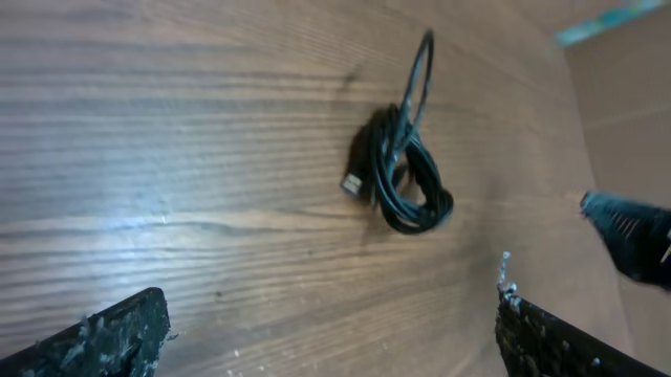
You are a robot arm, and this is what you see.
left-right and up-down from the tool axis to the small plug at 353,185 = right: 0.015 m and down: 0.048 m
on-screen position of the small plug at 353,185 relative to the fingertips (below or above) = above
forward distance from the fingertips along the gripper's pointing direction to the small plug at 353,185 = 0.180 m
